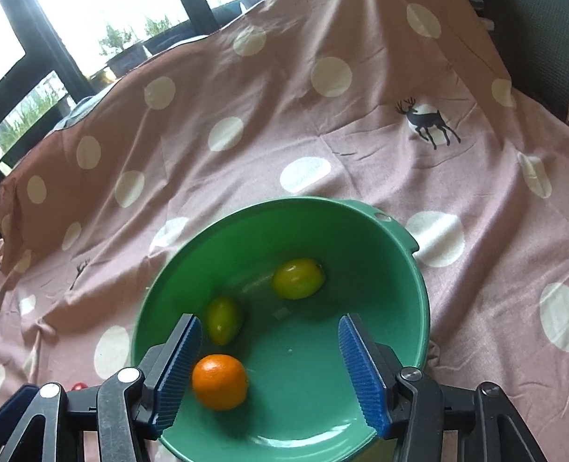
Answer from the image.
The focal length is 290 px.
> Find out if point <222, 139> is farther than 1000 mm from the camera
no
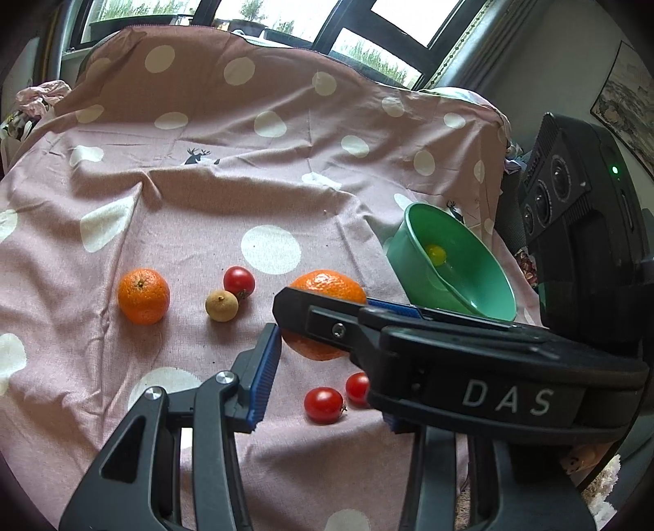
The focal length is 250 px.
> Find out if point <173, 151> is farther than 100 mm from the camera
yes
